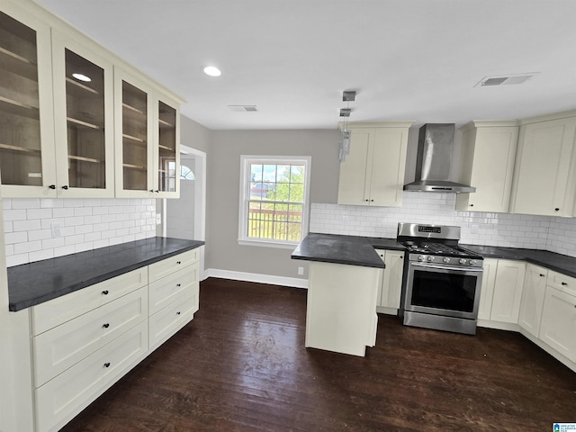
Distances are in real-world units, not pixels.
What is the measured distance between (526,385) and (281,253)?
300 cm

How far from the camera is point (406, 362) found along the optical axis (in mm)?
2309

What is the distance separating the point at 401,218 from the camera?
11.7ft

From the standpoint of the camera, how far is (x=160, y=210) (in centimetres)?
300

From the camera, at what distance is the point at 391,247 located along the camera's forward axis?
10.1 feet

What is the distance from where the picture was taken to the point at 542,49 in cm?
156

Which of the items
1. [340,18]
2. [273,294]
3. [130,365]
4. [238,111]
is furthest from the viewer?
[273,294]

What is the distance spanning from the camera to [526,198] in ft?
9.65

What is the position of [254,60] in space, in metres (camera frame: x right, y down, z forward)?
(-0.25, -1.16, 1.83)

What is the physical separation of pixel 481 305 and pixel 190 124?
4.46 metres

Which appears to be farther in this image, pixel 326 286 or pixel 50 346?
pixel 326 286

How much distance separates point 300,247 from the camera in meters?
2.66

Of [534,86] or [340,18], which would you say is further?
[534,86]

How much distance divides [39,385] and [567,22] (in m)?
3.44

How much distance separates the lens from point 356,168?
11.2 feet

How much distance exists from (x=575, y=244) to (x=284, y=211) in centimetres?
365

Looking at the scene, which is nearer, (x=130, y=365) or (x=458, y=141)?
(x=130, y=365)

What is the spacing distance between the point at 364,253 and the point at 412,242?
1.34 metres

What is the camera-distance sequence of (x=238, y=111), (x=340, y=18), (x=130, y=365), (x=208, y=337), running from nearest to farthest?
(x=340, y=18), (x=130, y=365), (x=208, y=337), (x=238, y=111)

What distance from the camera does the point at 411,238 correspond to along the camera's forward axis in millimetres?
3543

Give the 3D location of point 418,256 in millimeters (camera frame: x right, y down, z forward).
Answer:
(1551, 474, 2895)

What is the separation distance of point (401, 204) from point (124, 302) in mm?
3403

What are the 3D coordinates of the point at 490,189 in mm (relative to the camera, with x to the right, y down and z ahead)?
(2574, -337, 3100)
